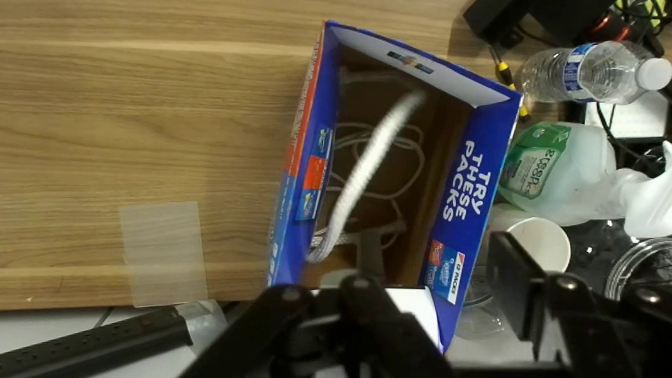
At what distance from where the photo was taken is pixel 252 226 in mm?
597

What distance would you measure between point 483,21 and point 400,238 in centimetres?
28.3

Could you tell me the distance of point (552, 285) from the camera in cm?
12.4

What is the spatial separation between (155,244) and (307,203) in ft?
0.960

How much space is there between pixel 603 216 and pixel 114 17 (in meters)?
0.566

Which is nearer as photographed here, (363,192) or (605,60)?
(605,60)

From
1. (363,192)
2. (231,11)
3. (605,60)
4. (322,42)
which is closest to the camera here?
(322,42)

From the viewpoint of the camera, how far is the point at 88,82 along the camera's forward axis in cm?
53.5

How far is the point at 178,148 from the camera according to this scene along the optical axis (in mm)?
564

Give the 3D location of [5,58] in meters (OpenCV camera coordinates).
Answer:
(-0.360, -0.142, 0.520)

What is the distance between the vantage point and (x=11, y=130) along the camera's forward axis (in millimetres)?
536

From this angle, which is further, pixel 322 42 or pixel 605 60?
pixel 605 60

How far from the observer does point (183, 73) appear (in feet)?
1.790

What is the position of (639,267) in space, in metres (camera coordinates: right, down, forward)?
(0.426, 0.110, 0.631)

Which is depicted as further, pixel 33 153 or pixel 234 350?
pixel 33 153

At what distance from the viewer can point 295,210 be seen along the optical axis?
368 mm

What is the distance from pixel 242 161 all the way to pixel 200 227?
0.100m

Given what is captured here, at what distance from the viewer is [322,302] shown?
12.4 cm

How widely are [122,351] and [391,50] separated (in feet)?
1.391

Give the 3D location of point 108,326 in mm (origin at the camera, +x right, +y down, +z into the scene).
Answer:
(-256, 155, 527)

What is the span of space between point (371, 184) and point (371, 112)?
92 millimetres

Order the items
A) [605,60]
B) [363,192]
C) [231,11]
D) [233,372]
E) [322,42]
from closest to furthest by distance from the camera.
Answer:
[233,372] < [322,42] < [605,60] < [231,11] < [363,192]

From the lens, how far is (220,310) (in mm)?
591
